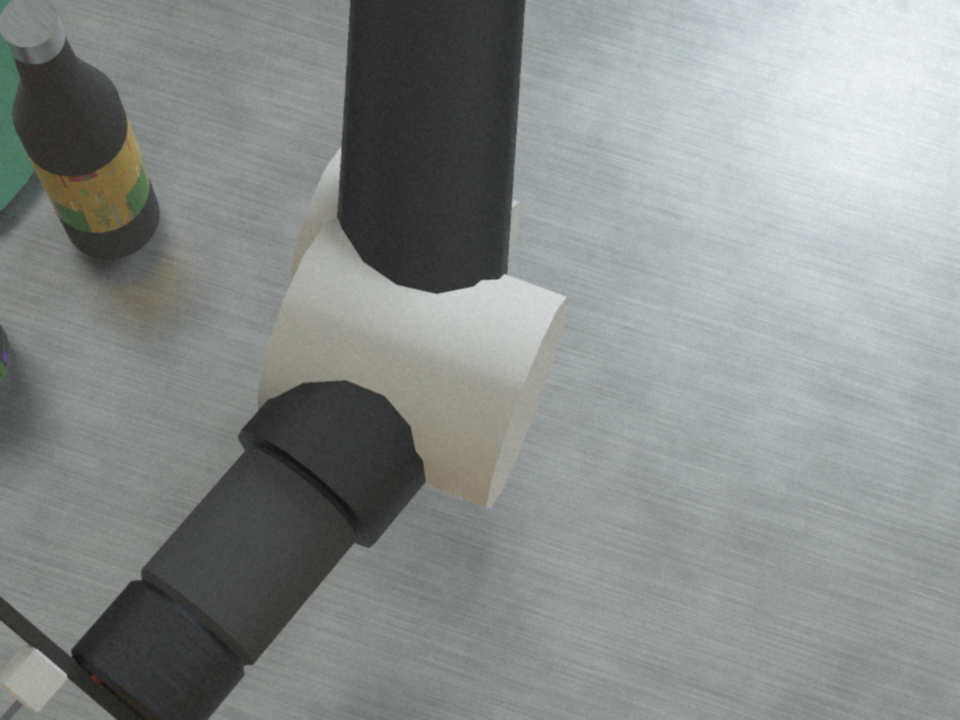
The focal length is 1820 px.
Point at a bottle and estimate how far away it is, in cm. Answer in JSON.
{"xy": [77, 137], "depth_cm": 99.0}
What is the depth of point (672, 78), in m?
1.18
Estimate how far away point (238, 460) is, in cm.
71.3
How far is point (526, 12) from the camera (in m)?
1.19
